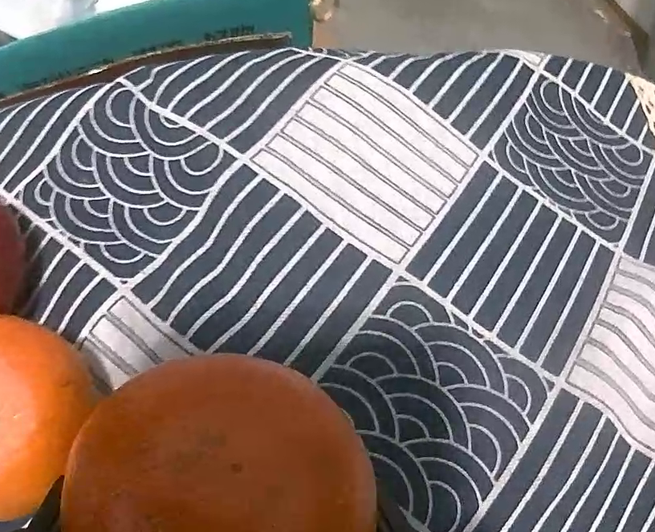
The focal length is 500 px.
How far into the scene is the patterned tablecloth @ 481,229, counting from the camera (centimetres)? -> Around 19.7cm.
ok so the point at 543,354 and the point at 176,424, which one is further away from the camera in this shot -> The point at 543,354.
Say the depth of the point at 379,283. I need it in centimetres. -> Around 18.2cm.
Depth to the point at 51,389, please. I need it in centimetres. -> Around 11.4cm.
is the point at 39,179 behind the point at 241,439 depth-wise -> Yep.
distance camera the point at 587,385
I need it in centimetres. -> Around 16.3cm.
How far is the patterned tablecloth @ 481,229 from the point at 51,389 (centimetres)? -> Around 16.6cm.
